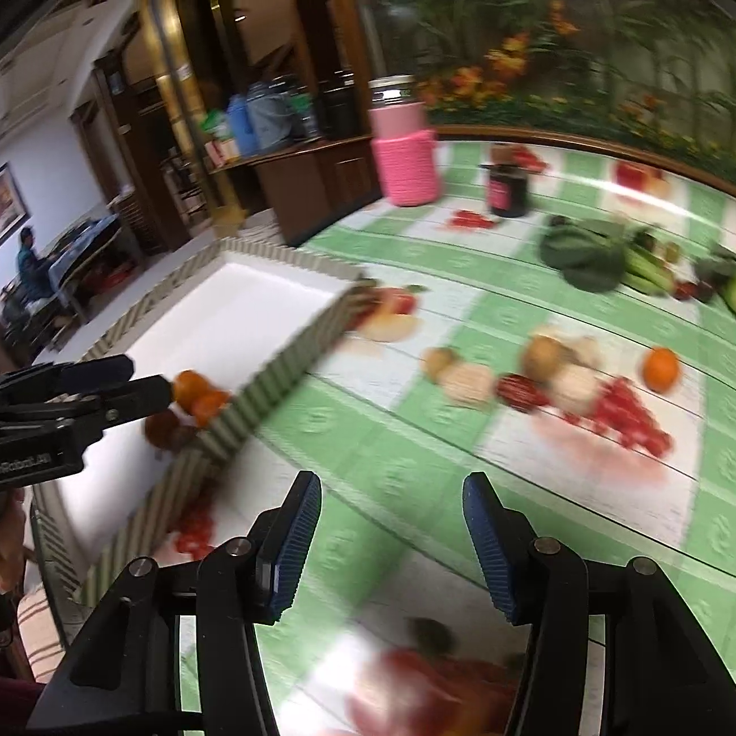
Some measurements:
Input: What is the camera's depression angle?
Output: 45°
